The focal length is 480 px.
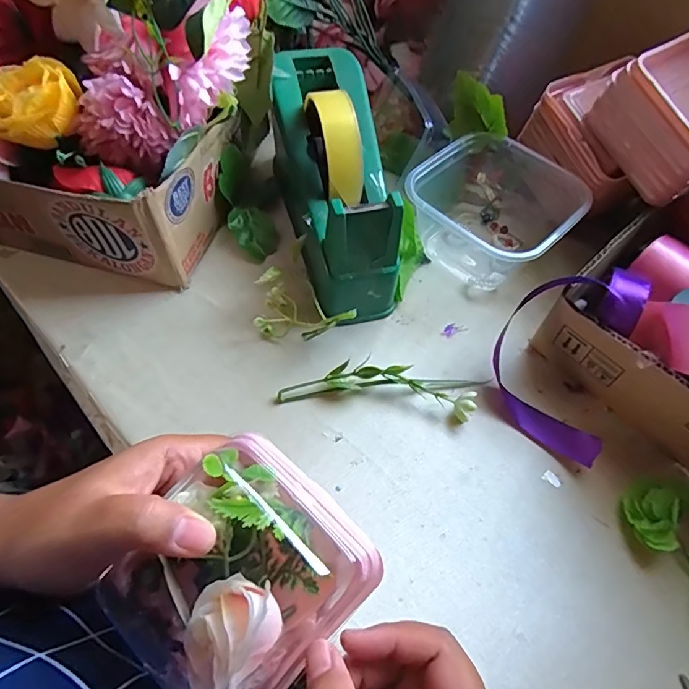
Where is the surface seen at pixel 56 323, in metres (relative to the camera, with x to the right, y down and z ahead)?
(-0.221, -0.016, 0.371)

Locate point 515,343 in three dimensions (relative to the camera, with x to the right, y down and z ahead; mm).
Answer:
(130, -1, 368)

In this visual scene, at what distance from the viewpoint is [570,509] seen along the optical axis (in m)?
0.302

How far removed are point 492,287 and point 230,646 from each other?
0.317 meters

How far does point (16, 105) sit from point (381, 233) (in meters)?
0.233

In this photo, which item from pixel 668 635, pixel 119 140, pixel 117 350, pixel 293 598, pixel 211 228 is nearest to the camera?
pixel 293 598

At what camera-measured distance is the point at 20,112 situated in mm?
291

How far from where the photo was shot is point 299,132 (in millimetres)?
364

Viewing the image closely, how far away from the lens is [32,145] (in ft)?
1.032

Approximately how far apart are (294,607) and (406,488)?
0.372 ft

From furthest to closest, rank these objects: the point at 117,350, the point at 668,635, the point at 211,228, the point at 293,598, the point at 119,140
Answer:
the point at 211,228 > the point at 117,350 > the point at 119,140 > the point at 668,635 > the point at 293,598

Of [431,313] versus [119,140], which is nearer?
[119,140]

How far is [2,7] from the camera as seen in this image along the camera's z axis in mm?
316

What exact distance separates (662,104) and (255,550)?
38.2 cm

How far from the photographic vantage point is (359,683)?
215 mm

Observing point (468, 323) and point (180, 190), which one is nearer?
point (180, 190)

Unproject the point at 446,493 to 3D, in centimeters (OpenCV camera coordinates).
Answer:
(6.4, 9.4, 30.5)

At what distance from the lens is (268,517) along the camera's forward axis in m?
0.192

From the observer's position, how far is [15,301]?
1.234ft

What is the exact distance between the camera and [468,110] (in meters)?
0.405

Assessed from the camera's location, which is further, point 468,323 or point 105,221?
point 468,323

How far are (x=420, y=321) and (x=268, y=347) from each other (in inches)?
4.69

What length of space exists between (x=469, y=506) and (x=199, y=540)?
18.0 cm
